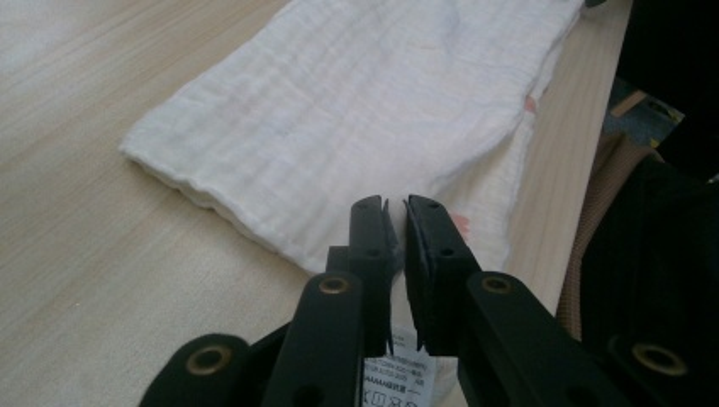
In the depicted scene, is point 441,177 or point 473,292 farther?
point 441,177

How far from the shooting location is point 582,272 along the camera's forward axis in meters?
0.250

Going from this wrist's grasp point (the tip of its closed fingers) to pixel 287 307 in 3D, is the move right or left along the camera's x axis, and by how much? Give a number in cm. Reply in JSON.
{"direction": "left", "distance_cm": 3.4}

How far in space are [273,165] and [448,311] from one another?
0.096 metres

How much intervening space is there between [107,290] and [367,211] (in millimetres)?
86

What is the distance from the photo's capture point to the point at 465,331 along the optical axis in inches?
2.74

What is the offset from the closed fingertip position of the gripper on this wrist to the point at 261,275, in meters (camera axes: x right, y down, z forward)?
(-0.043, 0.017, 0.014)

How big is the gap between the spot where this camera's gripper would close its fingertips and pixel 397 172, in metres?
0.048

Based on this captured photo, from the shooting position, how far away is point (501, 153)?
18.0 cm

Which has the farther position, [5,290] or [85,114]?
[85,114]

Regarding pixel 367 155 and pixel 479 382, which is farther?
pixel 367 155

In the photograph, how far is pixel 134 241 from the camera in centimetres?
12.2

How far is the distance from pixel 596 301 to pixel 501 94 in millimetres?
149

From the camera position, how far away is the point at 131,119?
14.2 cm

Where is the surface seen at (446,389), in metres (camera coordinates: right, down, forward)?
(0.028, 0.061, 0.120)

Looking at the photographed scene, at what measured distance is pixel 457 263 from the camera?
0.076m

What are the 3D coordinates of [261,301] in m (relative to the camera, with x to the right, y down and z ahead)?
(-0.033, 0.033, 0.124)

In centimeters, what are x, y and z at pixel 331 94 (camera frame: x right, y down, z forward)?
(-1.3, -5.1, 17.3)

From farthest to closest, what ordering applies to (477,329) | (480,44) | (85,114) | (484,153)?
(480,44)
(484,153)
(85,114)
(477,329)

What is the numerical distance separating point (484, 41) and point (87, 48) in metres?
0.203

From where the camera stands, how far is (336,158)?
0.157 metres

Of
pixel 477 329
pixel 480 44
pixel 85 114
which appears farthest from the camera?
pixel 480 44

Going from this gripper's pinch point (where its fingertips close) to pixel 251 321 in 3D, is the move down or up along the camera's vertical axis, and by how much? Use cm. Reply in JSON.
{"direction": "down", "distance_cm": 3.1}

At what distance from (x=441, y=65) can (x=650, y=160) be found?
0.233 metres

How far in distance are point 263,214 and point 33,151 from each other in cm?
8.2

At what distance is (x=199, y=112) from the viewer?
0.149 metres

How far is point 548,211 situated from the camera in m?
0.173
